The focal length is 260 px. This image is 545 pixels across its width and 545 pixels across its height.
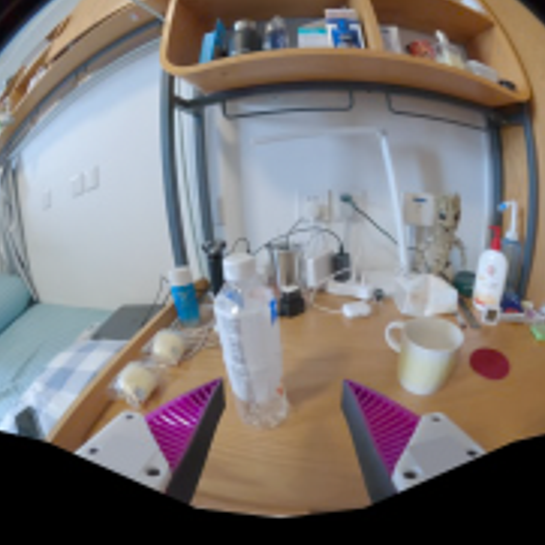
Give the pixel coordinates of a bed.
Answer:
[4,329]

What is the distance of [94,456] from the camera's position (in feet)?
0.180

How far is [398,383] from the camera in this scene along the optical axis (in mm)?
352

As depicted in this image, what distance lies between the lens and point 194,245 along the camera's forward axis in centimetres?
89.0

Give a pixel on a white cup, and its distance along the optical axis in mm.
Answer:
(423,350), 300 mm

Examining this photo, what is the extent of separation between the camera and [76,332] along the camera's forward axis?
2.896 feet

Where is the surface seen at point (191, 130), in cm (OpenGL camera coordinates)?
(-28.0, 48.2, -77.2)

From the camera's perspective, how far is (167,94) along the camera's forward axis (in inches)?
22.02

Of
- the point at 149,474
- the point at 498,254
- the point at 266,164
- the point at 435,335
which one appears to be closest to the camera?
the point at 149,474

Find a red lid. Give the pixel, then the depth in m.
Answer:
(492, 365), 0.323 m

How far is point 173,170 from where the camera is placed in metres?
0.686

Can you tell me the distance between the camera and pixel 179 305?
60.9 cm

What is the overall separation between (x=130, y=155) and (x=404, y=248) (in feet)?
3.532

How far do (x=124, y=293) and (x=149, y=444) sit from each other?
3.997ft

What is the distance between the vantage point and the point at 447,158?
64.4 cm

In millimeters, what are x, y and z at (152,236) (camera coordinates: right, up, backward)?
(-498, 151, -1002)

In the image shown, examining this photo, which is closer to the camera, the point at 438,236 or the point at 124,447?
the point at 124,447

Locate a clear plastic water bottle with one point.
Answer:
[251,344]

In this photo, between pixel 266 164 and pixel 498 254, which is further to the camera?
pixel 266 164

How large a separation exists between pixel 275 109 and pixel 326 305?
0.576m

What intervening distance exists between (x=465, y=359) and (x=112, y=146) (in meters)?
1.390
